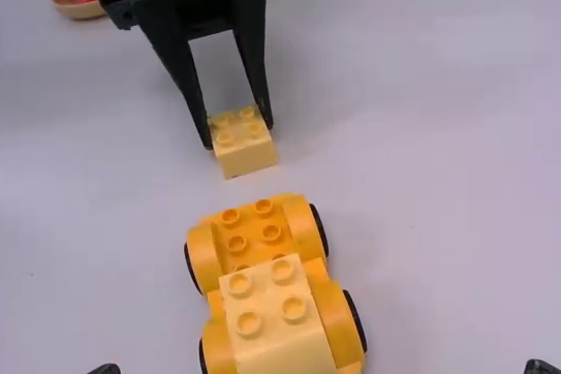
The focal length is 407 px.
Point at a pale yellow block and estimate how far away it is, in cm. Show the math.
Position in the image: (283, 341)
Edge pixels: (233, 350), (320, 321)
Apparent span = sqrt((320 - 233)^2 + (350 - 321)^2) = 92 px
True span ≈ 3.0 cm
Distance = focal length * true span / apparent span = 407 * 3.0 / 92 = 13.3 cm
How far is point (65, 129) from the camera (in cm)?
27.5
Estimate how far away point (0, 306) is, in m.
0.20
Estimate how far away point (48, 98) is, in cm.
29.9
